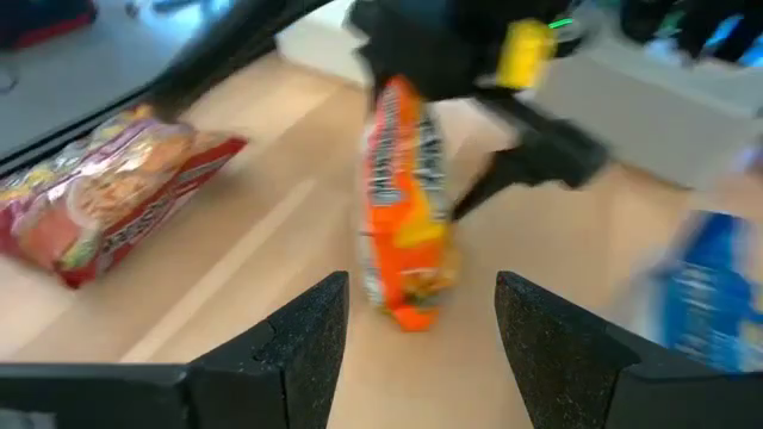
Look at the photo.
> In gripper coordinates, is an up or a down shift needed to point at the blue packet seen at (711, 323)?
down
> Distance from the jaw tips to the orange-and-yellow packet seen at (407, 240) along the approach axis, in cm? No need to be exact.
about 9 centimetres
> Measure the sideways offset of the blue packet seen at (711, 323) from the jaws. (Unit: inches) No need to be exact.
4 inches to the right
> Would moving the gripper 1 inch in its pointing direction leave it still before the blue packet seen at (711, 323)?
nope
